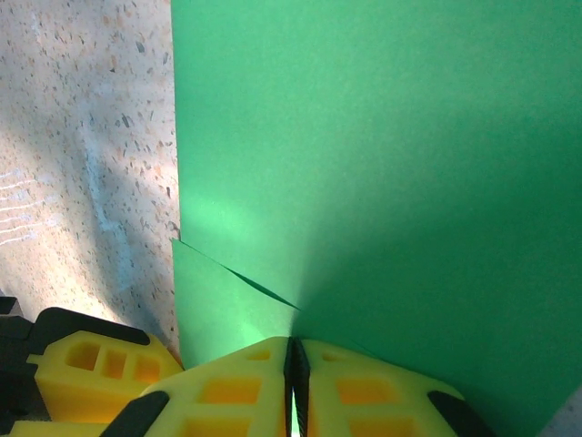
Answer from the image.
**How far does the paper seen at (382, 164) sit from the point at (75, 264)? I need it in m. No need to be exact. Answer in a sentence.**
That's roughly 0.20 metres.

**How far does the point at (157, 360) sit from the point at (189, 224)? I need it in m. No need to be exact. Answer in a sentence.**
That's roughly 0.06 metres.

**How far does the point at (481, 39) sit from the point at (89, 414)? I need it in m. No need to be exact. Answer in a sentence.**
That's roughly 0.16 metres.

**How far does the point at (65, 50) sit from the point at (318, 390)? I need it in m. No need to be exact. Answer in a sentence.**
That's roughly 0.15 metres.

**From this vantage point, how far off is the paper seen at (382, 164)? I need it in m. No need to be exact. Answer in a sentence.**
I'd say 0.07 metres.

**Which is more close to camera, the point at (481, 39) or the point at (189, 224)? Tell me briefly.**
Looks like the point at (481, 39).

